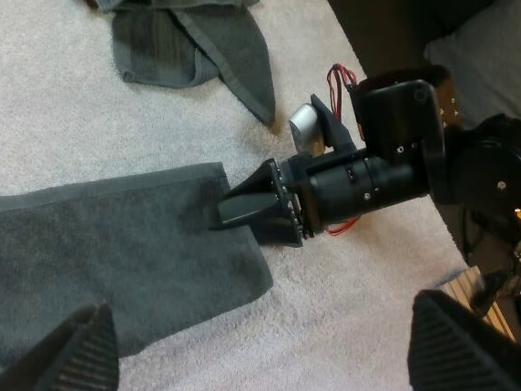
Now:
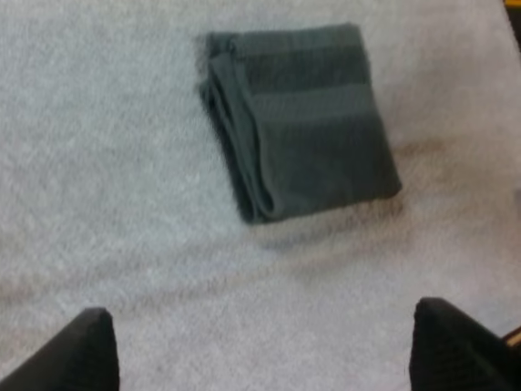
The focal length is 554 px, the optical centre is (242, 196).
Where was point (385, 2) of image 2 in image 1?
[287, 136]
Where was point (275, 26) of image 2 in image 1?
[190, 170]
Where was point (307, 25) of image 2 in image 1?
[219, 165]
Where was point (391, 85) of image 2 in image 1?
hidden
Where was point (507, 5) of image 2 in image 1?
hidden
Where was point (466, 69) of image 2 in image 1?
hidden
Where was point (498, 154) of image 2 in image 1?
[408, 254]
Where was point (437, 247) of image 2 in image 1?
[363, 349]
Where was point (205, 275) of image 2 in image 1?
out of view
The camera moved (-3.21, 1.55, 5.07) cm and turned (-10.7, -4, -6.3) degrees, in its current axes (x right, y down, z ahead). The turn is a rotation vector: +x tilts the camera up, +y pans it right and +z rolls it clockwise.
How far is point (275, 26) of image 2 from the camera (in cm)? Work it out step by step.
Same point in image 1: (190, 170)
Lens distortion: small
Corrected for the turn = (190, 170) rotated by (10.7, 4, 6.3) degrees = (237, 61)
Disparity in x = 237 − 275 = -38 px
Pixels from centre = 237 − 242 = -5 px
Depth = (focal length × move right − pixels from centre × move ahead) ÷ disparity = (554 × (-3.21) − (-5) × 5.07) ÷ (-38) = (-1778.34 − (-25.35)) ÷ (-38) = -1752.99 ÷ (-38) = 46.1 cm
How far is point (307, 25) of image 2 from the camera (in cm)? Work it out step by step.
Same point in image 1: (219, 165)
Lens distortion: small
Corrected for the turn = (219, 165) rotated by (10.7, 4, 6.3) degrees = (267, 59)
Disparity in x = 267 − 307 = -40 px
Pixels from centre = 267 − 242 = 25 px
Depth = (focal length × move right − pixels from centre × move ahead) ÷ disparity = (554 × (-3.21) − 25 × 5.07) ÷ (-40) = (-1778.34 − 126.75) ÷ (-40) = -1905.09 ÷ (-40) = 47.6 cm
